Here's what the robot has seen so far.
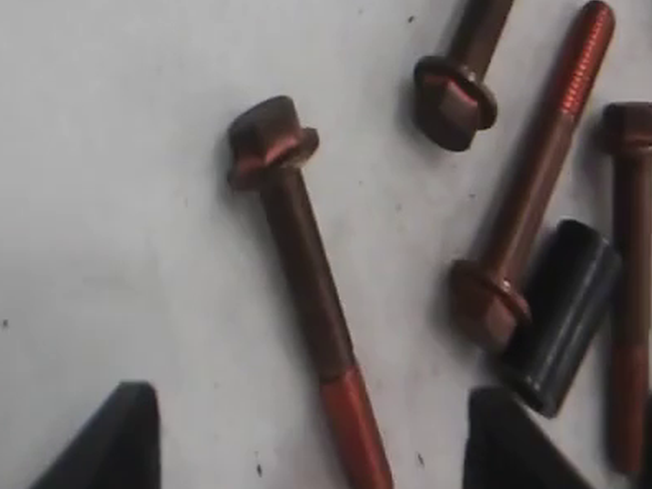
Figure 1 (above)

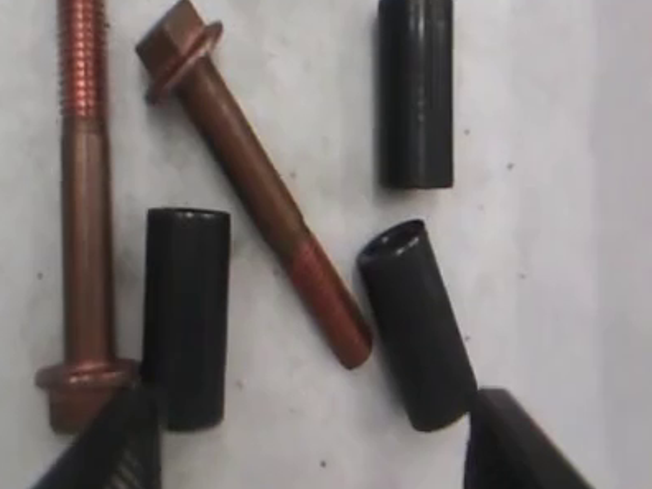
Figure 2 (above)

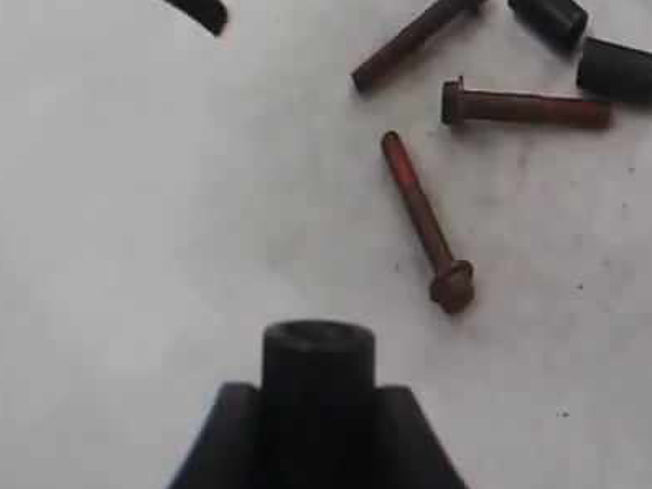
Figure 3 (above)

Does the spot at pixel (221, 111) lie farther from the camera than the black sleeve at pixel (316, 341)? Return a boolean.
True

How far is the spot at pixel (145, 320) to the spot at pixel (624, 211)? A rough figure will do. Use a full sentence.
A string stretched from the spot at pixel (145, 320) to the spot at pixel (624, 211) would measure 0.20 m.

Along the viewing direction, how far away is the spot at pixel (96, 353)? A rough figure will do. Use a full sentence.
The z-distance from the camera to the spot at pixel (96, 353) is 0.36 m.

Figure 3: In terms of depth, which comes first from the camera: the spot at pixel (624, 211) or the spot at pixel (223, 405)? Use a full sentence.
Between the spot at pixel (624, 211) and the spot at pixel (223, 405), the one more in the foreground is the spot at pixel (223, 405).

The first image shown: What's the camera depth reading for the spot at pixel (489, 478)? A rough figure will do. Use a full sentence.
From the lens, the spot at pixel (489, 478) is about 0.11 m away.

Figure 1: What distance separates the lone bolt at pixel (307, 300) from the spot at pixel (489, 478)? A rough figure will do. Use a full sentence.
The lone bolt at pixel (307, 300) and the spot at pixel (489, 478) sit about 0.05 m from each other.

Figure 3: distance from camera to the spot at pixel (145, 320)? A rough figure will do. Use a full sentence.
The spot at pixel (145, 320) appears at a camera distance of 0.36 m.

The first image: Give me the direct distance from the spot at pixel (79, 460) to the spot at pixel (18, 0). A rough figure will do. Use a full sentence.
distance from the spot at pixel (79, 460) to the spot at pixel (18, 0) is roughly 0.08 m

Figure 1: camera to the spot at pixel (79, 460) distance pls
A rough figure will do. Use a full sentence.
The spot at pixel (79, 460) is at a depth of 0.10 m.

